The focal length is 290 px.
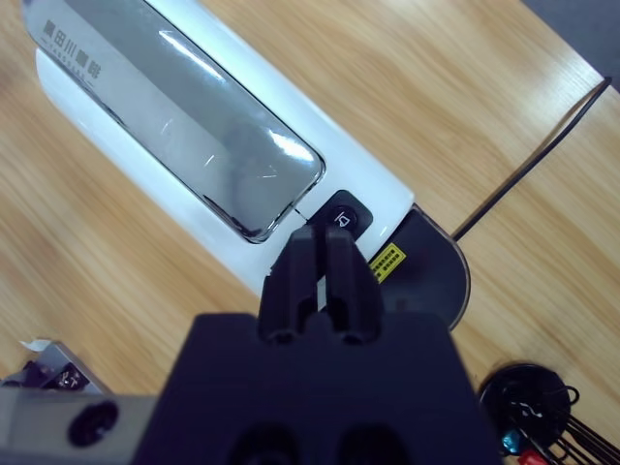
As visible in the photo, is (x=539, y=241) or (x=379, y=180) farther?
(x=539, y=241)

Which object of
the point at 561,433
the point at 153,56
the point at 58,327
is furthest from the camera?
the point at 58,327

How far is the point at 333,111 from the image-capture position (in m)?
0.35

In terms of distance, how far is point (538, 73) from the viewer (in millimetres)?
335

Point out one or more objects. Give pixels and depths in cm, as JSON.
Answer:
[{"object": "white coffee machine", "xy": [108, 108], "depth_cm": 13.3}]

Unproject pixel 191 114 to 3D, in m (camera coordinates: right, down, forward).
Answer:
(-0.056, -0.058, 0.126)

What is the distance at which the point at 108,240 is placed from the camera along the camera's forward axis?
360 millimetres

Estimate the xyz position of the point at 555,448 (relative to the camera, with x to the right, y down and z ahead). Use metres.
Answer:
(0.291, 0.248, 0.340)

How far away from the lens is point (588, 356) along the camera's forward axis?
0.34 m

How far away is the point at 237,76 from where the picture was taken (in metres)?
0.13

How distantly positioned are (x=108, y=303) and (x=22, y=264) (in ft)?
0.43

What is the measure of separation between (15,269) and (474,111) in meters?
0.61

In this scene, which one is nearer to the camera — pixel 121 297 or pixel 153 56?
pixel 153 56

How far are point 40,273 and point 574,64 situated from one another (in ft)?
2.35

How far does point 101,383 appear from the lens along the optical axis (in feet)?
1.18

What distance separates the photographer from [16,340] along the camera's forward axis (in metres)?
0.37

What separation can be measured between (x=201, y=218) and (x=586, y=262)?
1.394 ft

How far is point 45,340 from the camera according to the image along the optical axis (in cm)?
36.0
